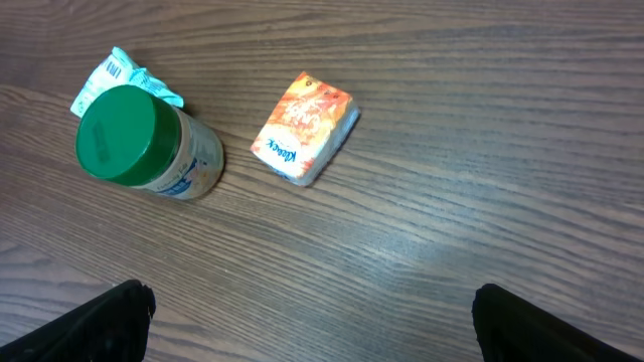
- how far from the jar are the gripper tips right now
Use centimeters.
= 16.2
